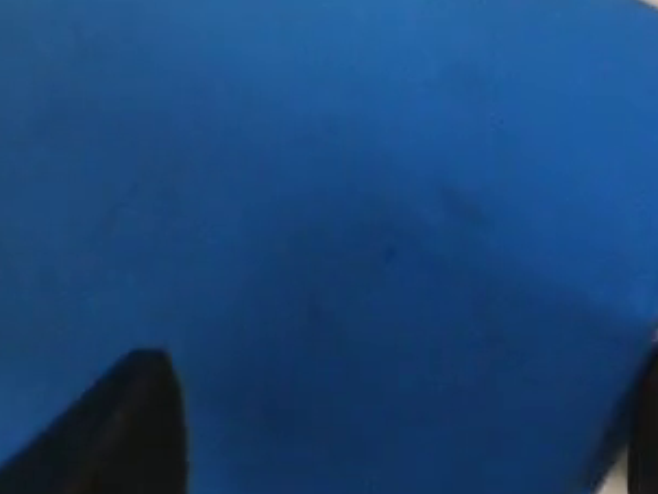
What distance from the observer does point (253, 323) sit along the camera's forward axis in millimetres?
138

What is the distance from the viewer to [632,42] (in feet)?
0.383

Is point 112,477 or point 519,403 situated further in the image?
point 519,403

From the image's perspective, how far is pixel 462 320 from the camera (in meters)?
0.126

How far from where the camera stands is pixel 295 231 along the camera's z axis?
0.134 metres

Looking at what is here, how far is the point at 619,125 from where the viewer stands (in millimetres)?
118

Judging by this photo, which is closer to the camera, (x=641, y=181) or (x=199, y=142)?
(x=641, y=181)

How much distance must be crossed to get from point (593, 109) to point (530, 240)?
0.017 m

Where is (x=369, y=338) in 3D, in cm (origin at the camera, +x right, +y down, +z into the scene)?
(0.5, 1.1, 13.1)

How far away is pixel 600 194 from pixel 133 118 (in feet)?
0.202

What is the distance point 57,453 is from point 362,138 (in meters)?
0.052

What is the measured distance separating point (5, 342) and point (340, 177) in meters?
0.055

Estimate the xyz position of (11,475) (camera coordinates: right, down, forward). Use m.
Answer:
(-0.026, 0.019, 0.094)

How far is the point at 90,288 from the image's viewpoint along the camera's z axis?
0.147m

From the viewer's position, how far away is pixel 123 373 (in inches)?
4.47

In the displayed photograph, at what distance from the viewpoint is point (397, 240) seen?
5.07 inches

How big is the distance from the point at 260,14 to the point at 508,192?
0.039m

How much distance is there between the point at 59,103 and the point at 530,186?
0.066 meters

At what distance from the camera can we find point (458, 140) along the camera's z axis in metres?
0.125

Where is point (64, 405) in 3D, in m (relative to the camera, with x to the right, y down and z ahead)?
(-0.035, 0.021, 0.151)
